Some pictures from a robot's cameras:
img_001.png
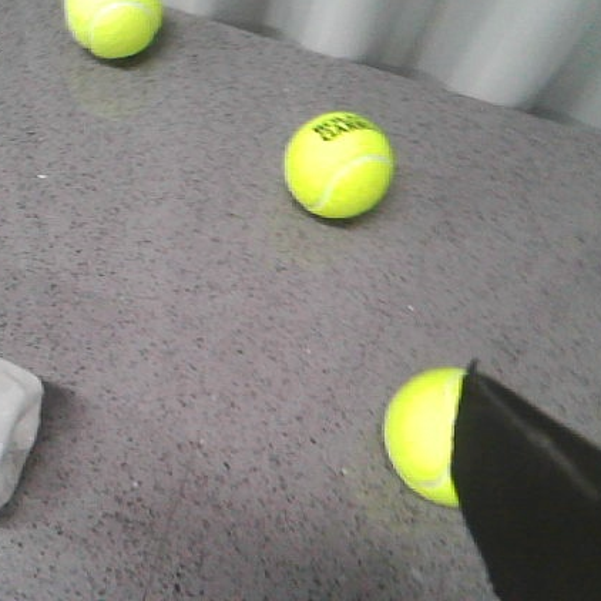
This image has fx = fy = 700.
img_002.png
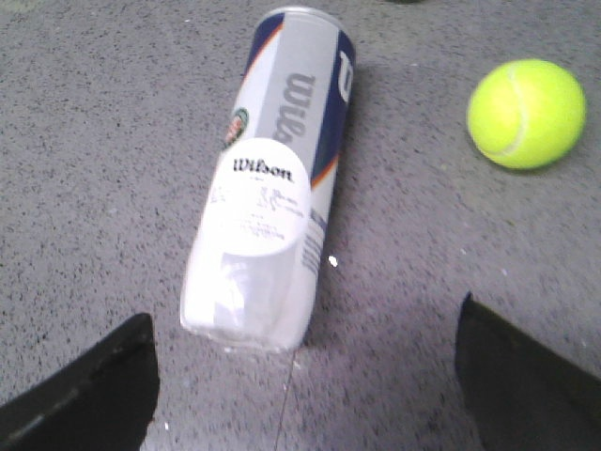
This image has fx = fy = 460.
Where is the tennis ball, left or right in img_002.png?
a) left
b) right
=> b)
